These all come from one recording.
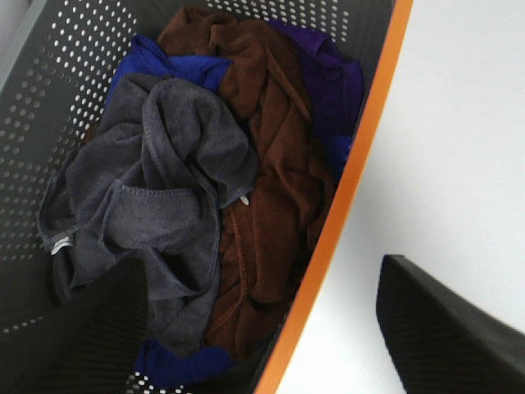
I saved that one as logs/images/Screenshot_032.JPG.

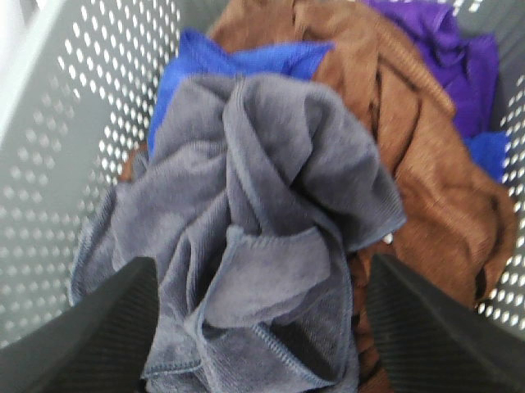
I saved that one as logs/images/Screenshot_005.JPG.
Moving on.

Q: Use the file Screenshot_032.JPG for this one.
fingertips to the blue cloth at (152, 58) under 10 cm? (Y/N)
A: N
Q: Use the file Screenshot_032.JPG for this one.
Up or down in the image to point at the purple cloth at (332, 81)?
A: Up
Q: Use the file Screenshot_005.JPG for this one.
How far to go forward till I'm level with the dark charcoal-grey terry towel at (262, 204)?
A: 9.9 cm
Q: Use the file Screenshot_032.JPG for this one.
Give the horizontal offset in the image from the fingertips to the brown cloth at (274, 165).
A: 1.5 cm to the right
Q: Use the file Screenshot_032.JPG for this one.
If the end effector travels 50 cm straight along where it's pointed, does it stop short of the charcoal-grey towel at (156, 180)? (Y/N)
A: N
